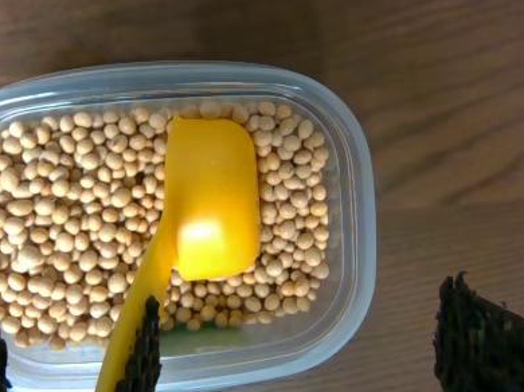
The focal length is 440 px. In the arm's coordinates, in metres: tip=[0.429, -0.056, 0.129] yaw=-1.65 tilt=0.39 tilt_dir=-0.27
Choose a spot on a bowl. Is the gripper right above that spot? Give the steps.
Bowl: pixel (215, 357)
Spot straight below the gripper: (194, 272)
Gap right in the image ≈ 0.009 m
Gap up in the image ≈ -0.035 m
Image right, in the arm's axes = (cos(yaw), sin(yaw)) = (cos(-1.65), sin(-1.65)) = (-0.079, -0.997)
Image up, in the arm's axes = (-sin(yaw), cos(yaw)) = (0.997, -0.079)
Move = gap right × image right + gap up × image up = 0.009 × (-0.079, -0.997) + (-0.035) × (0.997, -0.079) = (-0.036, -0.006) m
Goal = tip + move = (0.429, -0.056) + (-0.036, -0.006) = (0.393, -0.062) m
Distance to move = √((-0.036)² + (-0.006)²) = 0.036 m
Lined up (within 0.02 m)? 0.036 ≥ 0.02, so no
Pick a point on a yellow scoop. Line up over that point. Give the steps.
Yellow scoop: pixel (206, 236)
Spot straight below the gripper: (194, 272)
Gap right in the image ≈ 0.004 m
Gap up in the image ≈ 0.013 m
Image right, in the arm's axes = (cos(yaw), sin(yaw)) = (cos(-1.65), sin(-1.65)) = (-0.079, -0.997)
Image up, in the arm's axes = (-sin(yaw), cos(yaw)) = (0.997, -0.079)
Move = gap right × image right + gap up × image up = 0.004 × (-0.079, -0.997) + 0.013 × (0.997, -0.079) = (0.013, -0.005) m
Goal = tip + move = (0.429, -0.056) + (0.013, -0.005) = (0.442, -0.061) m
Distance to move = √(0.013² + (-0.005)²) = 0.014 m
Lined up to begin with (within 0.02 m)? 0.014 < 0.02, so yes
